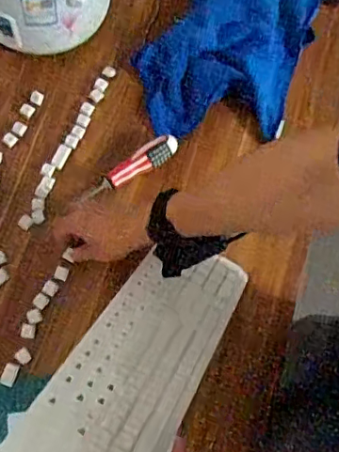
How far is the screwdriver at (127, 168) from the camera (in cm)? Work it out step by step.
Edges: (80, 202), (174, 136)
Real span across the line of sight: about 16.5 cm
Span in the image = sqrt((174 - 80)^2 + (202 - 136)^2) = 115 px
Focal length: about 530 px
Distance = focal length * real span / span in the image = 530 * 16.5 / 115 = 76.0 cm
